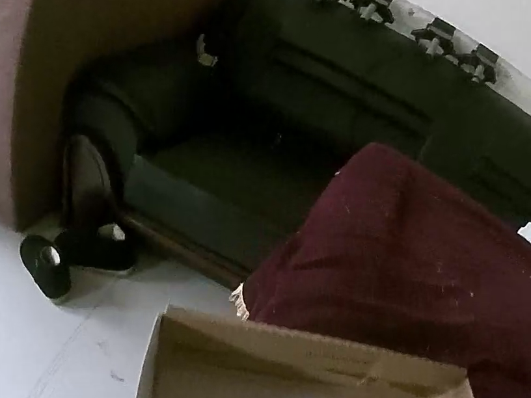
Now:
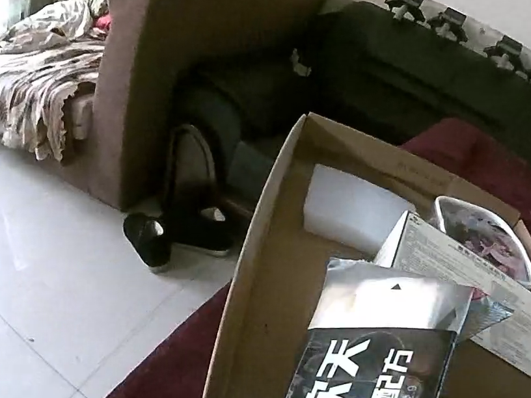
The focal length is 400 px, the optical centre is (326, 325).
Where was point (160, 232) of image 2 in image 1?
[57, 261]
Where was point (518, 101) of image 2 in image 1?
[448, 89]
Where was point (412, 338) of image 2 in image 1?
out of view
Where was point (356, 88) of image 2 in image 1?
[268, 77]
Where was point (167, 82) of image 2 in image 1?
[57, 89]
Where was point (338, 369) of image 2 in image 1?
out of view
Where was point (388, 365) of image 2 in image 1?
out of view
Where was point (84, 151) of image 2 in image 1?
out of view
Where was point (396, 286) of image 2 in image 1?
out of view
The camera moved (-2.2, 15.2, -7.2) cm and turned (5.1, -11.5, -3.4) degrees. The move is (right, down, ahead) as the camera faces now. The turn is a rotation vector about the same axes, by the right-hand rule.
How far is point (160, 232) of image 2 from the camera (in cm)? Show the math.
Match in image 1: (57, 261)
Lens distortion: too large to triangulate
Depth ~ 110.7 cm
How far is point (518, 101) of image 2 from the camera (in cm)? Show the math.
Match in image 1: (448, 89)
Lens distortion: too large to triangulate
Depth ~ 115.2 cm
